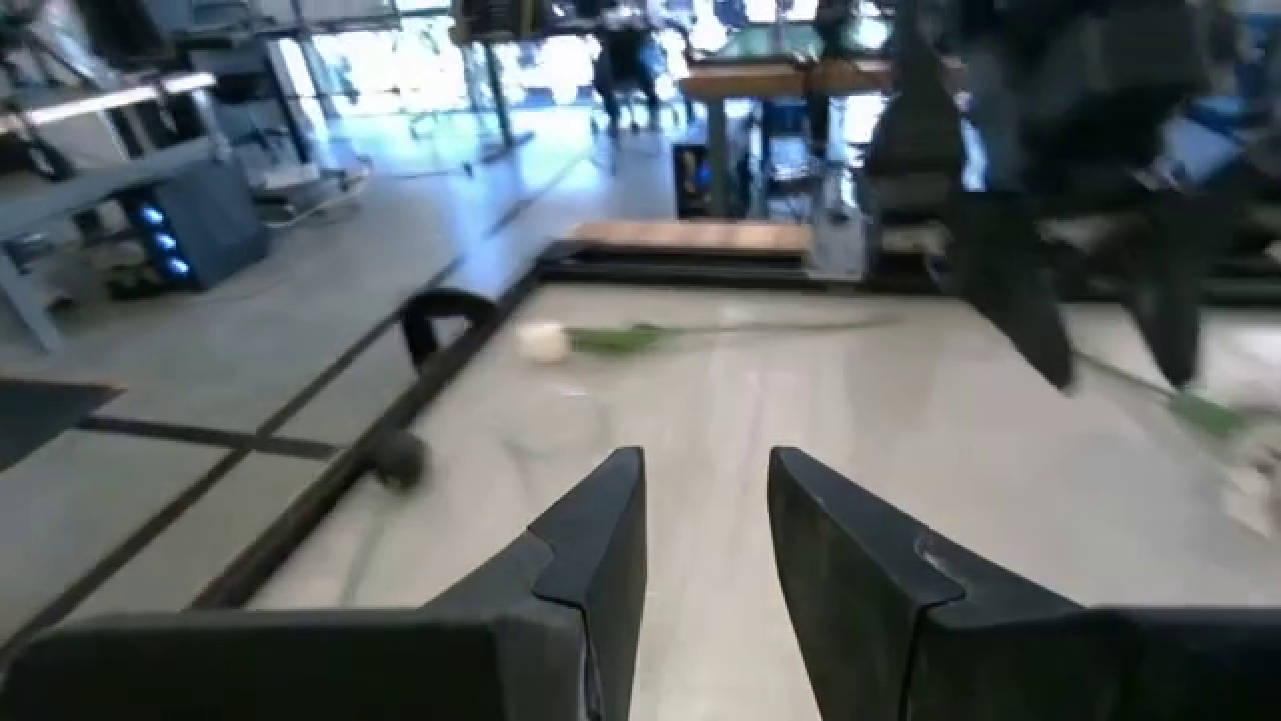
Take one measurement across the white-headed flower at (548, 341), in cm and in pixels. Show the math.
Physical span ≈ 4.5 cm
Endpoints: (517, 341), (569, 341)
Apparent span = 569 - 517 = 52 px
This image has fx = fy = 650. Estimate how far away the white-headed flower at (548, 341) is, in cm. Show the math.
Depth = focal length × physical span / apparent span = 650 × 4.5 / 52 = 56.2 cm
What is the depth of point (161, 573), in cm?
149.3
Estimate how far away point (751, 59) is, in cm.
181.4
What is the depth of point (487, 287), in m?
2.683
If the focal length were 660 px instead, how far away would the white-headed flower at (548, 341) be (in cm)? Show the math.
Depth = focal length × physical span / apparent span = 660 × 4.5 / 52 = 57.1 cm
